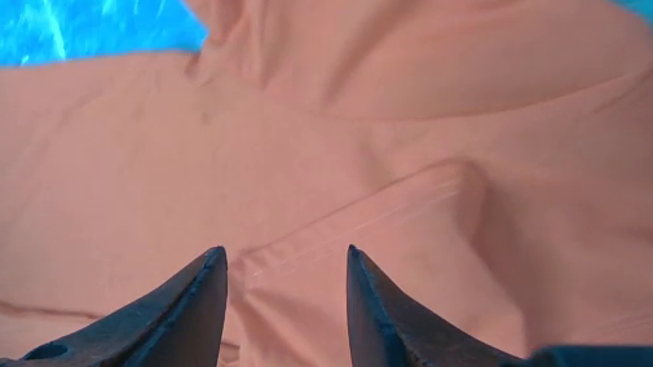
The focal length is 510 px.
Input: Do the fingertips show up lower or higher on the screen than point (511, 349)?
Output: higher
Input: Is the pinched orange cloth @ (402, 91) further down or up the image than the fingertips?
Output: up
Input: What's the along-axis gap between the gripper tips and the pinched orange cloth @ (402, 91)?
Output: approx. 98 mm
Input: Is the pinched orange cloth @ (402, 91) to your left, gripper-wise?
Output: no
